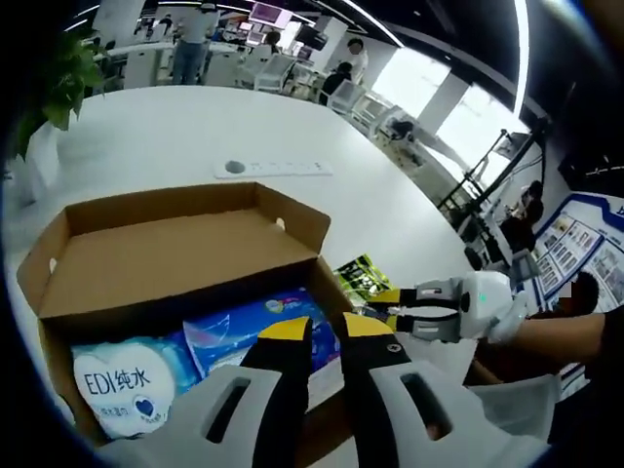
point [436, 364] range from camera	0.263 m
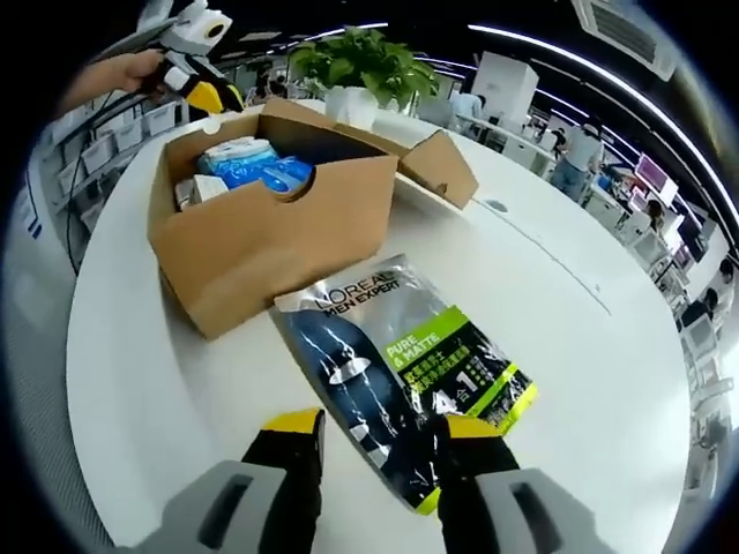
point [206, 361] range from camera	0.123 m
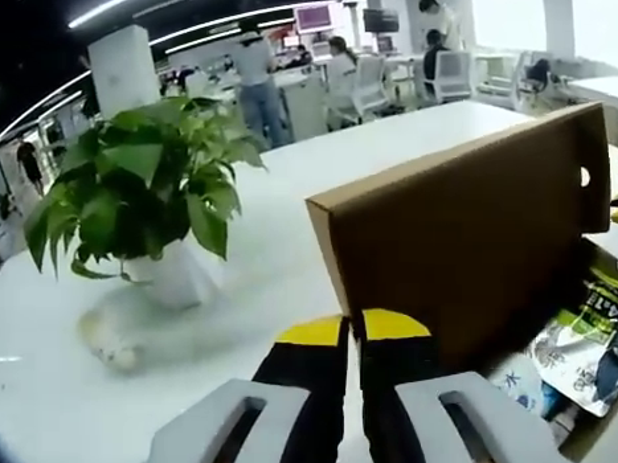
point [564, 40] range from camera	2.180 m
